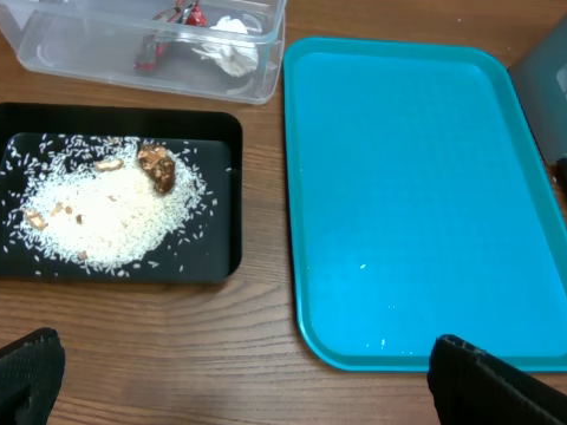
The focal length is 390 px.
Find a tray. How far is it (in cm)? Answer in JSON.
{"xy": [434, 254], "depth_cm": 40.3}
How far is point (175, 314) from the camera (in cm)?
35.8
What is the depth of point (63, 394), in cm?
32.2
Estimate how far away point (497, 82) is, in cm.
51.1
